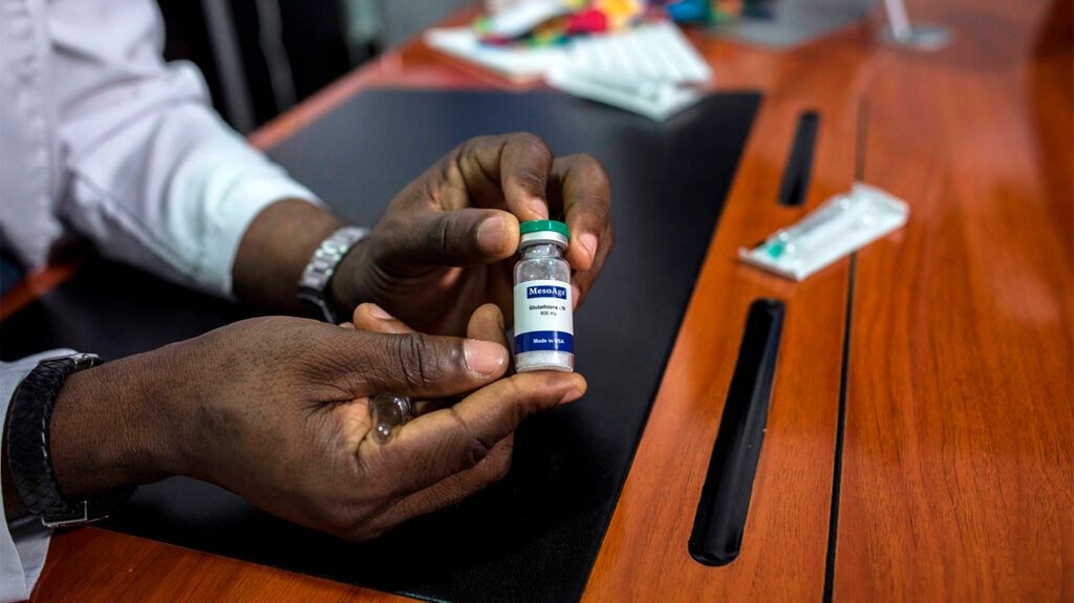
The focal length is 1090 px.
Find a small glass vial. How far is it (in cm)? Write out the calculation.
Pixel: (543, 299)
Opposite edges: (542, 220), (544, 369)
Apparent size = √((544 - 542)² + (369 - 220)²) = 149 px
Actual size ≈ 5.2 cm
Distance from the camera = focal length × actual size / apparent size = 1090 × 5.2 / 149 = 38.0 cm
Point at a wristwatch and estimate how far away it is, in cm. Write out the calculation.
Pixel: (325, 272)
Opposite edges: (308, 314), (347, 227)
Apparent size = √((347 - 308)² + (314 - 227)²) = 95 px
Actual size ≈ 4.4 cm
Distance from the camera = focal length × actual size / apparent size = 1090 × 4.4 / 95 = 50.5 cm
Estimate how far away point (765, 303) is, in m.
0.49
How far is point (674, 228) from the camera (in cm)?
55.8
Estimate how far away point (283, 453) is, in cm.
35.7
